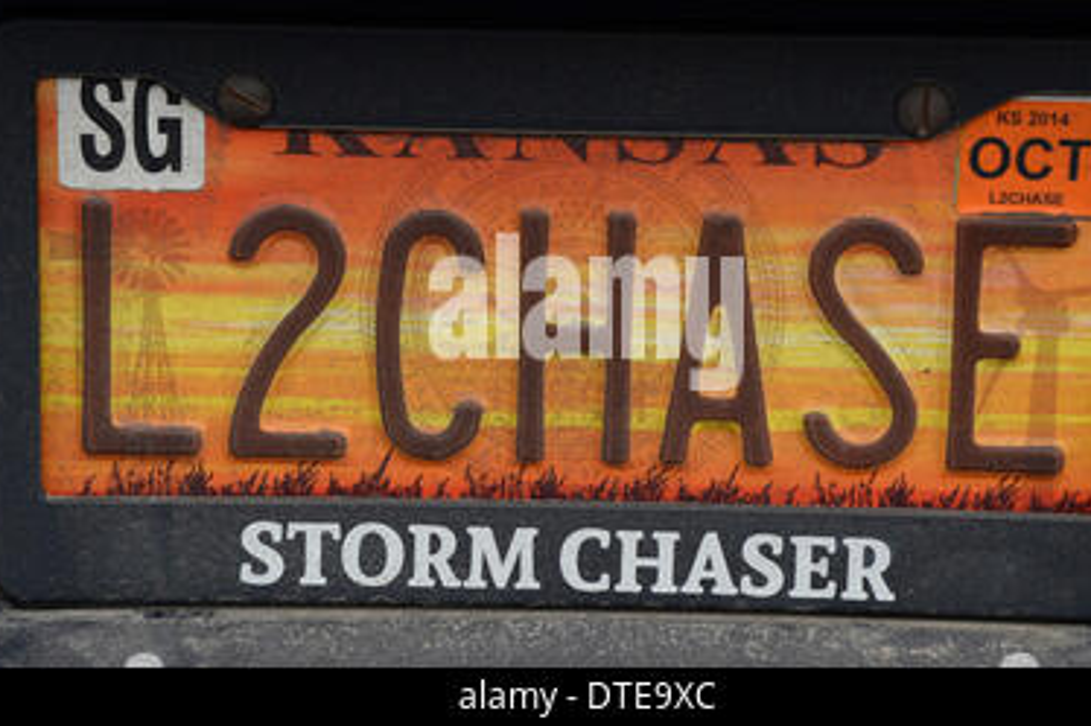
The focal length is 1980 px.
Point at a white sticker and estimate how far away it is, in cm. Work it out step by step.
Position in the image: (129, 135)
Opposite edges: (56, 118), (205, 155)
Apparent span = sqrt((205 - 56)^2 + (155 - 118)^2) = 154 px
Real span: about 4.1 cm
Depth = focal length * real span / apparent span = 1980 * 4.1 / 154 = 52.7 cm
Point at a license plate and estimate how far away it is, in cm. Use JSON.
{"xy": [584, 333], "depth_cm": 52.5}
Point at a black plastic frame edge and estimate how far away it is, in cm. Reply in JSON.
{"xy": [581, 100], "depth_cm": 52.3}
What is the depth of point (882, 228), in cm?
52.4
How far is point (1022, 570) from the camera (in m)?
0.533
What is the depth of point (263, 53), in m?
0.520
